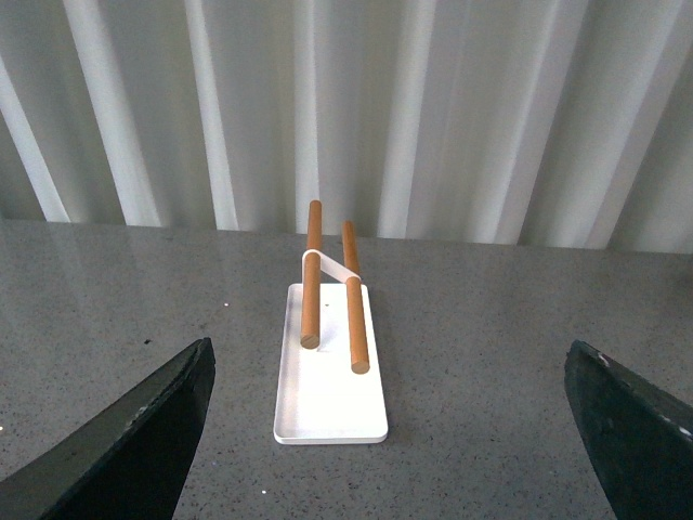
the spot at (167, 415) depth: 7.8 cm.
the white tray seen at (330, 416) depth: 41.1 cm.
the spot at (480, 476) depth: 36.7 cm.
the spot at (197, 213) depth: 78.4 cm.
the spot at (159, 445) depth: 7.6 cm.
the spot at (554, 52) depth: 56.0 cm.
